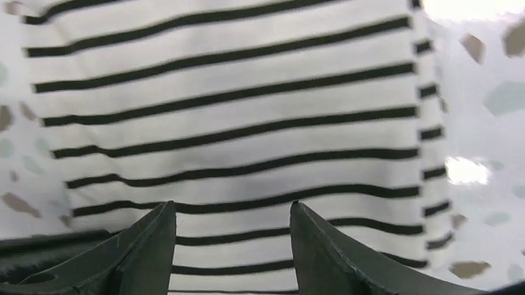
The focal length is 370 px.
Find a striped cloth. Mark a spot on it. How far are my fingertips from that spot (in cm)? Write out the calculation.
Where the fingertips would meet: pixel (232, 212), depth ≈ 14.9 cm
Striped cloth: pixel (233, 79), depth ≈ 19.3 cm
Forward = object depth - fingertip depth = 19.3 - 14.9 = 4.4 cm
Right of the fingertips ≈ 0.0 cm
Down from the fingertips ≈ -6.5 cm
Straight-line distance = √(forward² + right² + down²) = √(4.4² + 0.0² + (-6.5)²) = 7.8 cm
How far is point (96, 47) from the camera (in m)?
0.203
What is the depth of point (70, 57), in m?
0.209
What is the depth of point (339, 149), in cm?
19.2
